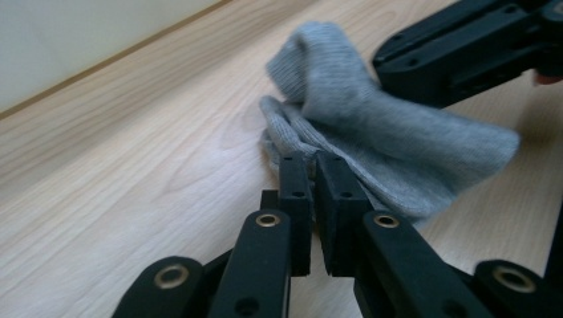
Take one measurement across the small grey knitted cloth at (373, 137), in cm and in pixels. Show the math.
True size ≈ 7.5 cm
Edges: (271, 76), (459, 190)
Apparent size = √((459 − 271)² + (190 − 76)²) = 220 px
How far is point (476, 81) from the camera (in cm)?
8.5
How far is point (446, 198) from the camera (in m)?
0.09
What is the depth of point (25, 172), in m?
0.12
